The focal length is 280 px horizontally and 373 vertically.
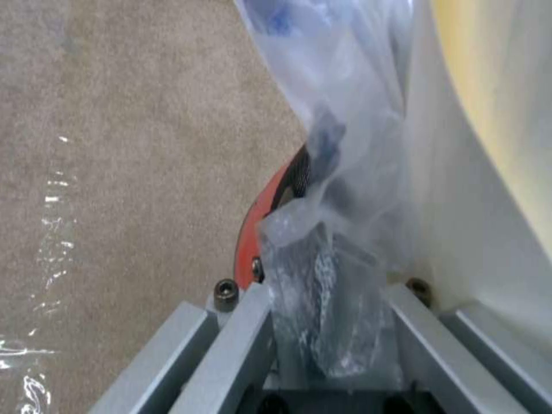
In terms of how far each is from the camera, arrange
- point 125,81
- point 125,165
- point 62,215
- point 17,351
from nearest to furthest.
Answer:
point 17,351 < point 62,215 < point 125,165 < point 125,81

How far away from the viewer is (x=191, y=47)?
602mm

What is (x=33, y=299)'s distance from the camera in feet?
1.166

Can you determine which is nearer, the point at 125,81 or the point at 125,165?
the point at 125,165

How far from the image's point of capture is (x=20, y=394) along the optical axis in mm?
321

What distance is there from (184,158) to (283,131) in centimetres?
21.6

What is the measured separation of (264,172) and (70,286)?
1.093 feet

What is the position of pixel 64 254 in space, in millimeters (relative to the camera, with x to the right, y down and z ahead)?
(-290, 50, 384)

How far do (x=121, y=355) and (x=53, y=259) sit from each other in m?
0.135

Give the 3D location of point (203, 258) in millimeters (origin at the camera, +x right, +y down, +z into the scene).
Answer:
(-114, 62, 445)

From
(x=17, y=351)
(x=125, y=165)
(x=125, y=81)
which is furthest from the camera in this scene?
(x=125, y=81)

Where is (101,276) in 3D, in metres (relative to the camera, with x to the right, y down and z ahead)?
(-0.243, 0.073, 0.390)

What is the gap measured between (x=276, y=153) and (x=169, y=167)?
0.207m

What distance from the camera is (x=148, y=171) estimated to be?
1.534 ft

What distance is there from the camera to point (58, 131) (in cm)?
44.1

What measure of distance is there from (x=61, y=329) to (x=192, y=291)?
0.164m

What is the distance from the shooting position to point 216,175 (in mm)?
508

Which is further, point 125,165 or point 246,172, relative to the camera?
point 246,172

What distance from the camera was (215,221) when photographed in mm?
475

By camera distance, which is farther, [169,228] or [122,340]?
[169,228]

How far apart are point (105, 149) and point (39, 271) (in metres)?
0.165

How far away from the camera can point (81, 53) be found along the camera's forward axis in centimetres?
50.6

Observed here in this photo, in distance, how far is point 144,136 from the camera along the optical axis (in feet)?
1.600
